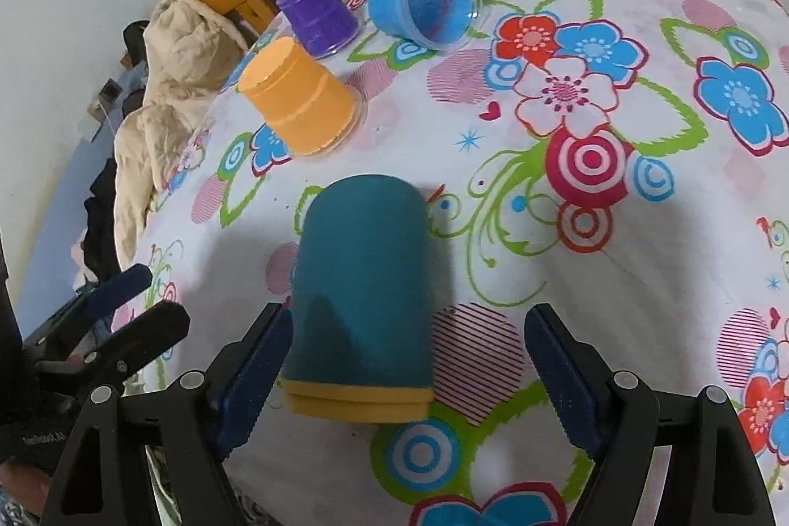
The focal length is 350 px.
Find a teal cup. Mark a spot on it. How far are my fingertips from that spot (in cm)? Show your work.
Where the fingertips would meet: pixel (410, 311), depth ≈ 12.9 cm
Teal cup: pixel (362, 292), depth ≈ 13.1 cm
Forward = object depth - fingertip depth = 13.1 - 12.9 = 0.2 cm
Right of the fingertips ≈ -1.8 cm
Down from the fingertips ≈ -0.7 cm
Straight-line distance = sqrt(forward^2 + right^2 + down^2) = sqrt(0.2^2 + (-1.8)^2 + (-0.7)^2) = 1.9 cm
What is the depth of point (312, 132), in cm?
24.1
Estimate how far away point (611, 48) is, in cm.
19.5
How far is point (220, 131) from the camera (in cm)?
37.3
